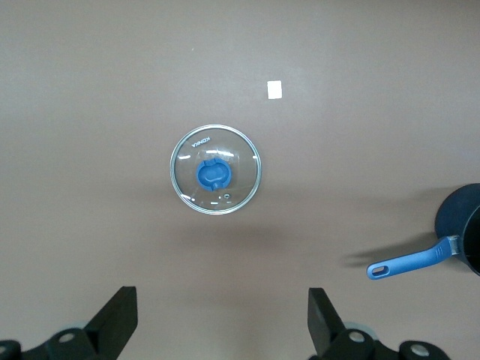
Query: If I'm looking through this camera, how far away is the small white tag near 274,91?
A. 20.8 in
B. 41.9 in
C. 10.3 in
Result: A
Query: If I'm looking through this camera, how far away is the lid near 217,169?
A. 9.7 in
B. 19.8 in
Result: B
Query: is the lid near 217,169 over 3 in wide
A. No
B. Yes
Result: B
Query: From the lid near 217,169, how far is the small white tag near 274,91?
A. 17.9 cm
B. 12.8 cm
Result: A
